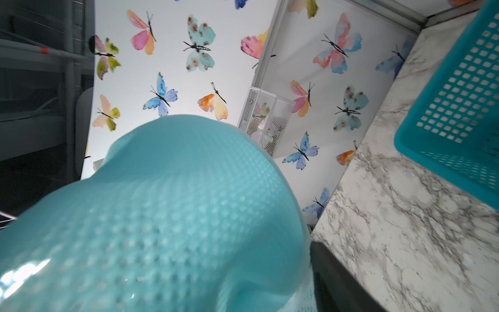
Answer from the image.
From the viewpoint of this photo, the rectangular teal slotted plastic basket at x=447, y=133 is 305 millimeters away.
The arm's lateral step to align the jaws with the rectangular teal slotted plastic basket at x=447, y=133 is 343 millimeters right.
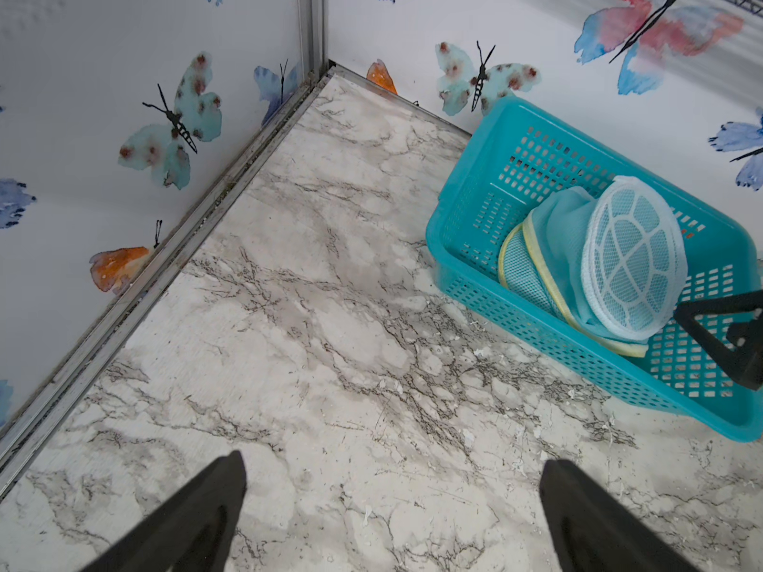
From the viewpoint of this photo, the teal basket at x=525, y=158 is 434 millimeters away.
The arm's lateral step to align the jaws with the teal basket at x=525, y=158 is 182 millimeters right.
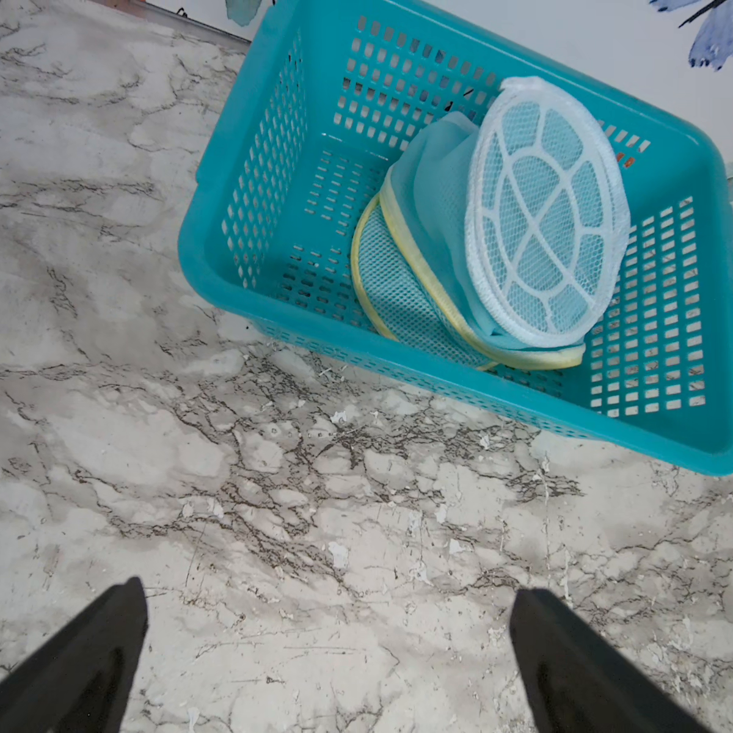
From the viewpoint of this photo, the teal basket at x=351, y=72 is 328 millimeters away.
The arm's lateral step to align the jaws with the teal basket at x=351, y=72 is 20 millimeters right.
